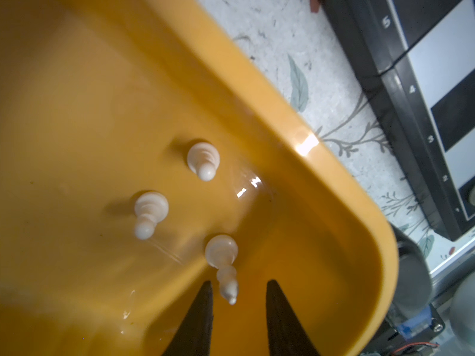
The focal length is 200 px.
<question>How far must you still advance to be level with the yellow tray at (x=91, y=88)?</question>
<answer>Still 2.8cm.</answer>
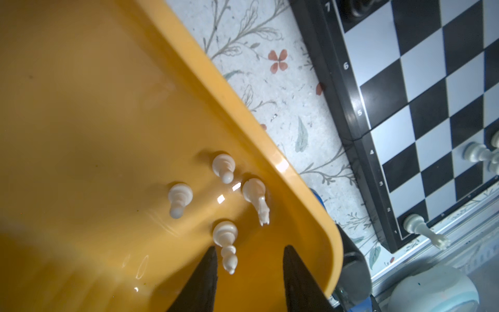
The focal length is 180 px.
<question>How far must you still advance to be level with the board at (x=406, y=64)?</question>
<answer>Still 6.7cm.</answer>
